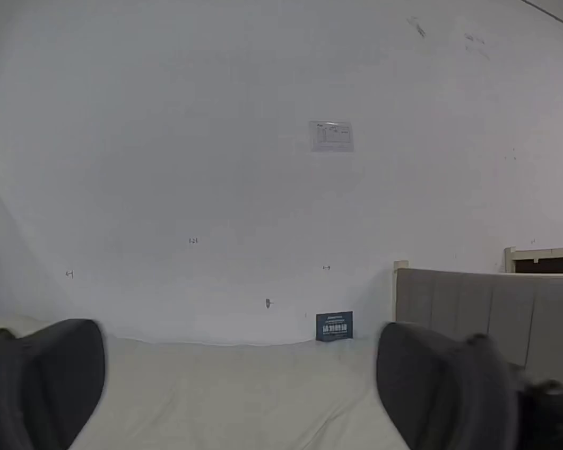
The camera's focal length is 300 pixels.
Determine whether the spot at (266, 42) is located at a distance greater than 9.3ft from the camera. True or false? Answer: false
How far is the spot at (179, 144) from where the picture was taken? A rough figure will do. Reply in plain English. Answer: 4ft.
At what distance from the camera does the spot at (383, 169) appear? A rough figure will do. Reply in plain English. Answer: Looks like 5ft.
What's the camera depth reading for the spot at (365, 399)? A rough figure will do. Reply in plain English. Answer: 2ft.
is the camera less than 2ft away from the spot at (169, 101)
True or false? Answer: false
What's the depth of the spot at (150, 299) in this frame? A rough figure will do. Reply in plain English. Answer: I'd say 4ft.
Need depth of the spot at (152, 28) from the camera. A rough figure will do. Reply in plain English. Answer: About 5ft from the camera.
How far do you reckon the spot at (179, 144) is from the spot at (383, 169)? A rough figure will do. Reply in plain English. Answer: Just about 3ft.
